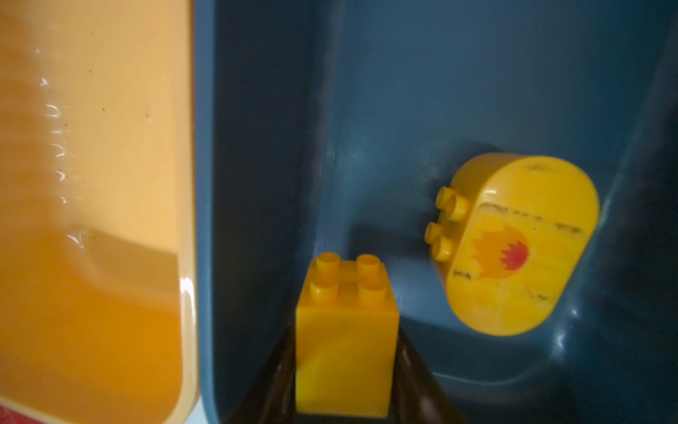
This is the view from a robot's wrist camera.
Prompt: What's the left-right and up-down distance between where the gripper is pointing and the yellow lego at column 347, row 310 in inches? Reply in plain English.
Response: Move 0.1 in to the right and 1.0 in up to align with the yellow lego at column 347, row 310.

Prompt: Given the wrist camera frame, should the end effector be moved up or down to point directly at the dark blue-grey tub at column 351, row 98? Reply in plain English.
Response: Up, in its own frame.

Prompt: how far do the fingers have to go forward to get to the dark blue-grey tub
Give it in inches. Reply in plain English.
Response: 2.3 in from the fingertips.

